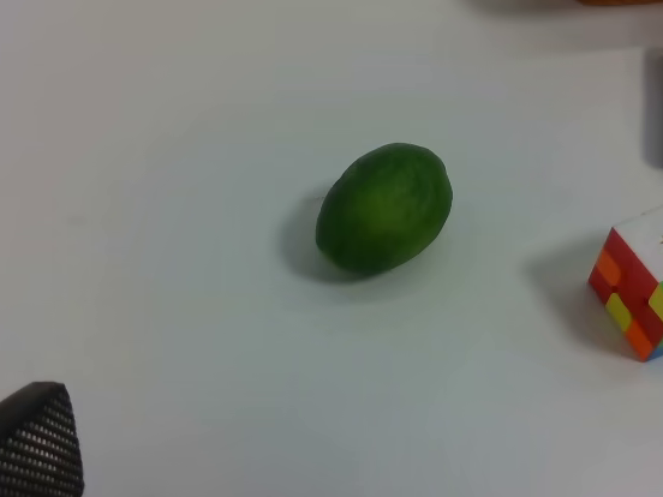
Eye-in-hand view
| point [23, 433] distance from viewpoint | 0.104 m. |
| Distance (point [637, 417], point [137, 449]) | 0.171 m. |
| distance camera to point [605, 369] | 0.253 m. |
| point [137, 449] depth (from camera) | 0.255 m. |
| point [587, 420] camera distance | 0.247 m. |
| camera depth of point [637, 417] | 0.246 m. |
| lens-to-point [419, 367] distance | 0.258 m. |
